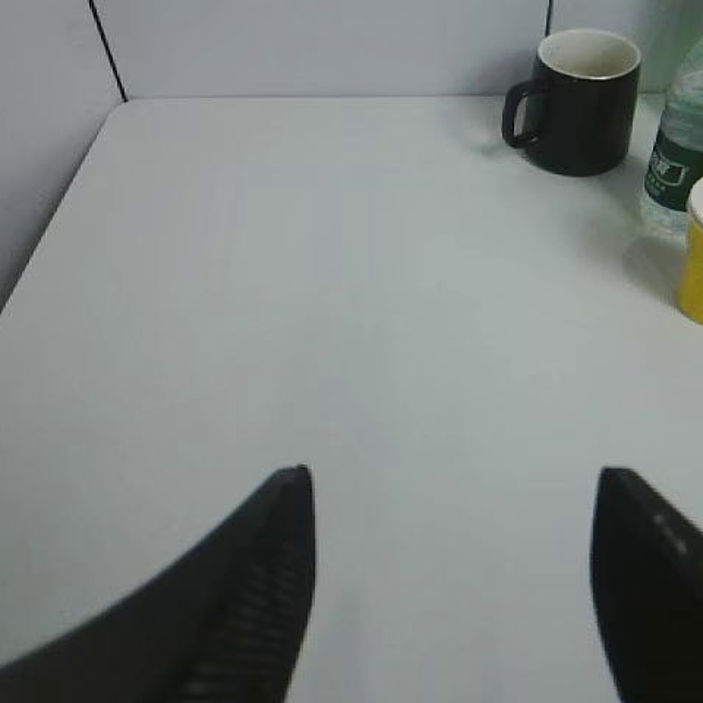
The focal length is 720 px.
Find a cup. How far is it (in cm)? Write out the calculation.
Position in the image: (579, 94)
Endpoints: (559, 173), (581, 30)
Apparent span = sqrt((581 - 559)^2 + (173 - 30)^2) = 145 px
True span: about 11.9 cm
Distance from the camera = focal length * true span / apparent span = 720 * 11.9 / 145 = 59.1 cm
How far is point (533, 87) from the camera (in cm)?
55.8
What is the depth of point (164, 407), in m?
0.43
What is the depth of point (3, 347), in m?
0.46
